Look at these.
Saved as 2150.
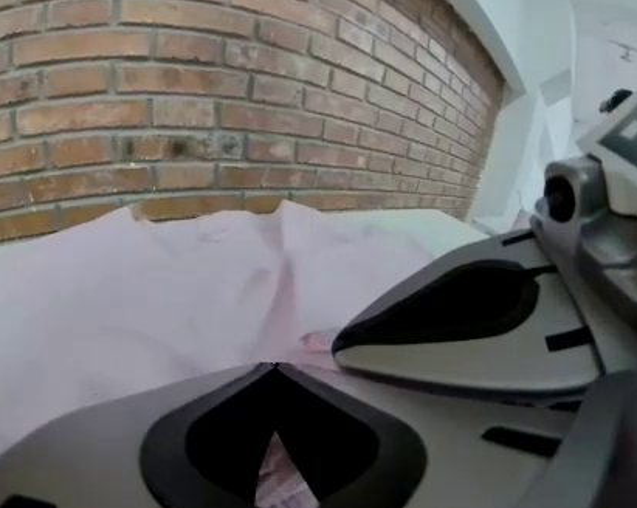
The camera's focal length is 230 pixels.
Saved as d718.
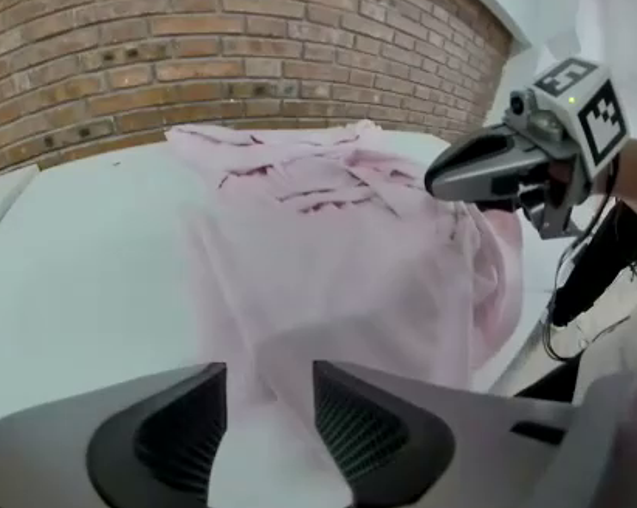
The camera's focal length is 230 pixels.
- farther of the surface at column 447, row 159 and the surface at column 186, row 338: the surface at column 447, row 159
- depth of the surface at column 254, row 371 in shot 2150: 0.09 m
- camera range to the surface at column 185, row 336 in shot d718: 0.15 m
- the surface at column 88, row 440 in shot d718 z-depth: 0.03 m
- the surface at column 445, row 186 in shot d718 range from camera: 0.18 m
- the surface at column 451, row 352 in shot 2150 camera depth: 0.07 m
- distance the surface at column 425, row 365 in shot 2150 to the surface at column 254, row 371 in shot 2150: 0.07 m
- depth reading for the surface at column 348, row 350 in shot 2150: 0.10 m
